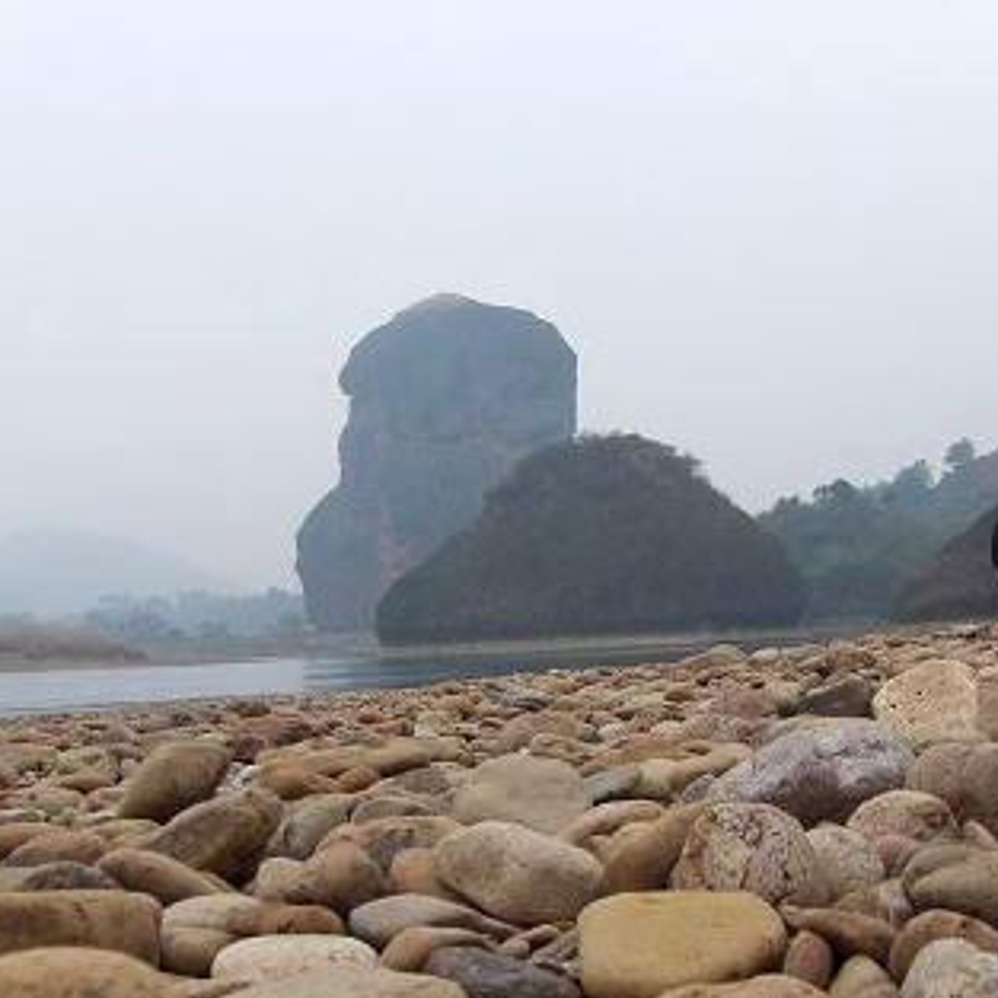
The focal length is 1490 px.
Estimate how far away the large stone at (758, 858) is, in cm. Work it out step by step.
Edge pixels: (671, 870), (826, 893)
Actual size ≈ 33.3 cm
Apparent size = sqrt((826 - 671)^2 + (893 - 870)^2) = 157 px
Distance from the camera = focal length * actual size / apparent size = 1490 * 33.3 / 157 = 316.0 cm
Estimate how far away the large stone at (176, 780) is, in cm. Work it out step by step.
Edge pixels: (118, 807), (230, 749)
Actual size ≈ 41.1 cm
Apparent size = sqrt((230 - 118)^2 + (807 - 749)^2) = 126 px
Distance from the camera = focal length * actual size / apparent size = 1490 * 41.1 / 126 = 486.0 cm
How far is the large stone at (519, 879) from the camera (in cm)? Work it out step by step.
Edge pixels: (435, 848), (594, 899)
Actual size ≈ 38.1 cm
Apparent size = sqrt((594 - 435)^2 + (899 - 848)^2) = 167 px
Distance from the camera = focal length * actual size / apparent size = 1490 * 38.1 / 167 = 339.9 cm
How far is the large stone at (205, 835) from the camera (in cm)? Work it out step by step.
Edge pixels: (144, 845), (283, 802)
Actual size ≈ 38.3 cm
Apparent size = sqrt((283 - 144)^2 + (845 - 802)^2) = 145 px
Distance from the camera = focal length * actual size / apparent size = 1490 * 38.3 / 145 = 393.6 cm
